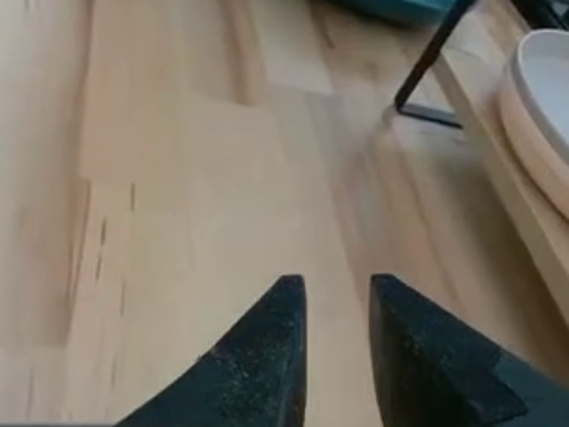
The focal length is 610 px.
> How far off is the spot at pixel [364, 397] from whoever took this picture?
Its depth is about 22.0 cm.
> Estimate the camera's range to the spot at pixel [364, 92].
Its depth is about 36.1 cm.
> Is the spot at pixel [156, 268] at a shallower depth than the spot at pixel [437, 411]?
no
